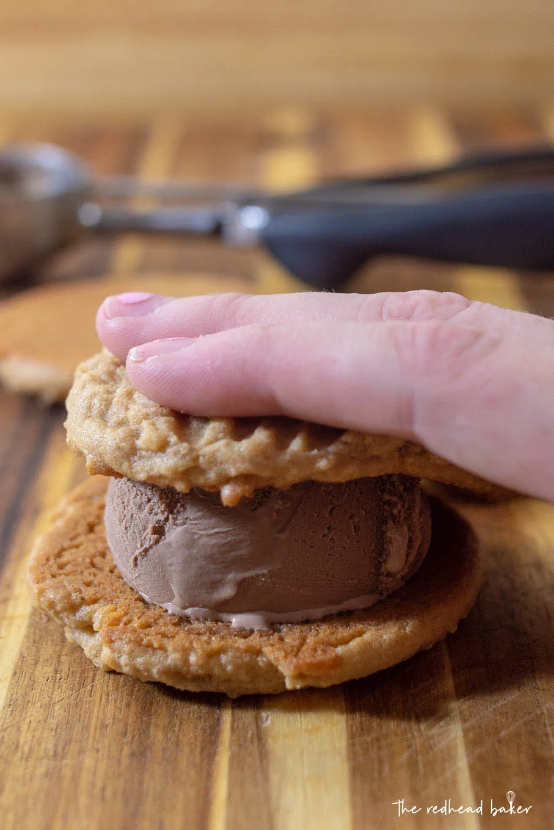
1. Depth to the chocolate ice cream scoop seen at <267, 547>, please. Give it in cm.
Depth: 23 centimetres.
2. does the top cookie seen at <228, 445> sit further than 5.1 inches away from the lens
yes
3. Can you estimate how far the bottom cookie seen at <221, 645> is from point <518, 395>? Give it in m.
That's roughly 0.07 metres.
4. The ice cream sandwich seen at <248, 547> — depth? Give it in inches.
9 inches from the camera.
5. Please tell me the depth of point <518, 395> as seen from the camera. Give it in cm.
It's about 21 centimetres away.
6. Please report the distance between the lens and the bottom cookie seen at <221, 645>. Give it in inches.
Roughly 9 inches from the viewpoint.
